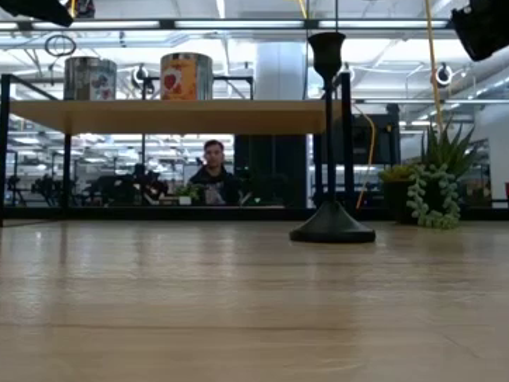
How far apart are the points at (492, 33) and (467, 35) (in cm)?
1.8
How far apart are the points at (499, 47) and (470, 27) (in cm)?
4.8
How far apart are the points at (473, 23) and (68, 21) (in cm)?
36.7
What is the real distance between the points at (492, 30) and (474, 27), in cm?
1.3
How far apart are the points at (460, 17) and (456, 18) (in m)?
0.005
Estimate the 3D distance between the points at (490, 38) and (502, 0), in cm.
3.9
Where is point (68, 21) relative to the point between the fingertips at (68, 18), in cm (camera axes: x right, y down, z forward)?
-0.4, 0.0, 1.1
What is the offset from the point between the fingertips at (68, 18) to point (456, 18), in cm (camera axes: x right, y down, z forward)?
33.9, 2.4, -8.2
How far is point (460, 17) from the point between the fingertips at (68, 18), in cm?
35.2
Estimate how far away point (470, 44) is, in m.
0.36
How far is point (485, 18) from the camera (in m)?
0.35
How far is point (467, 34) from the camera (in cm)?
36.6
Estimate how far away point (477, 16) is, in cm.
34.5
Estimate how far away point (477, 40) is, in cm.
36.1
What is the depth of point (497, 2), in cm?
33.8
